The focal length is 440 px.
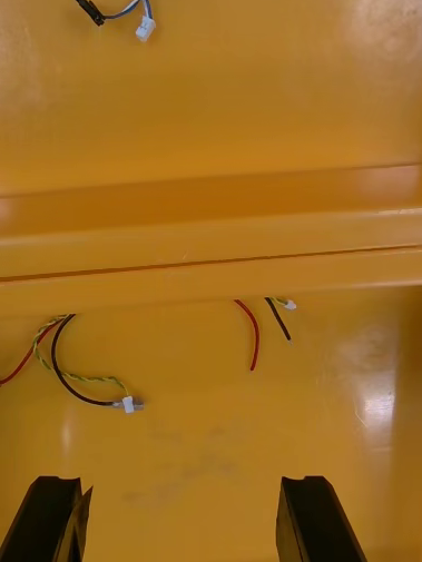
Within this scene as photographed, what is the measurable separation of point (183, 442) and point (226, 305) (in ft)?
0.310

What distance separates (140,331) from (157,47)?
140 millimetres

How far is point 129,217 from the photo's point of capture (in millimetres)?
166

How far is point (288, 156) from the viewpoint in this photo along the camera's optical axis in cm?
21.1

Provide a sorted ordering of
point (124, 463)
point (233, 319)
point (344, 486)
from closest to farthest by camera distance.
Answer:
point (233, 319) < point (124, 463) < point (344, 486)

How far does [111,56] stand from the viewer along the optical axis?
188mm

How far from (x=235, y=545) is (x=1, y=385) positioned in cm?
19.4

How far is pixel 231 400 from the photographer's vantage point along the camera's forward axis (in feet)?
0.853

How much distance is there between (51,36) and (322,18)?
0.117 metres

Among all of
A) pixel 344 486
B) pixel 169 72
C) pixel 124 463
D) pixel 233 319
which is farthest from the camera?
pixel 344 486

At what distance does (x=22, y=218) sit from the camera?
6.85 inches

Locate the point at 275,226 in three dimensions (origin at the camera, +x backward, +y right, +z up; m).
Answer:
(-0.158, 0.023, 0.019)

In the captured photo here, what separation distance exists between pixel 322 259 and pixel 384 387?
5.47 inches

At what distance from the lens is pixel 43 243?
0.153 m

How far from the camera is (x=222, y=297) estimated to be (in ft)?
0.543

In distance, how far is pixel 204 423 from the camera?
265mm

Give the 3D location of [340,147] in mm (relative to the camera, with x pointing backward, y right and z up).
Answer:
(-212, 61, 63)

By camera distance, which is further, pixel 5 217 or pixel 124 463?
pixel 124 463

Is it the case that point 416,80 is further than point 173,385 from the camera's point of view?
No

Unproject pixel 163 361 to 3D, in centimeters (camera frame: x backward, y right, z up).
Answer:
(-24.7, -2.7, -4.5)

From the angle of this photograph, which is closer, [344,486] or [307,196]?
[307,196]

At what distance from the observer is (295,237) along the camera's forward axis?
0.160 metres

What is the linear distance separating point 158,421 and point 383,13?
0.775 feet
